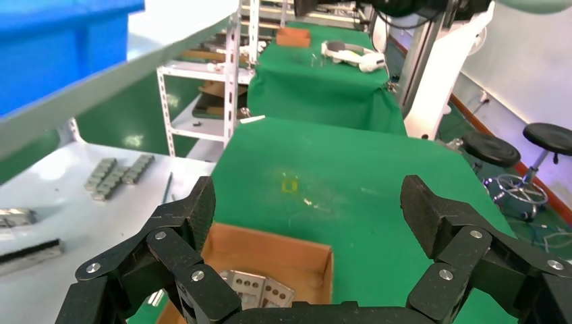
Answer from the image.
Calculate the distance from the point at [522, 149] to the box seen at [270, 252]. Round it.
9 ft or so.
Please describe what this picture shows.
The picture shows a workspace seen from above a black two-fingered gripper, with a green-covered table, an open brown box holding metal pieces, a blue container on a shelf at the upper left, white shelving, and black stools on the right.
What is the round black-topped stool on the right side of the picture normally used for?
It is normally used for a person to sit on.
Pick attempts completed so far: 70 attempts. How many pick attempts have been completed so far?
A total of 70 attempts have been completed so far.
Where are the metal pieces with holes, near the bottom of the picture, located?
In the open brown box.
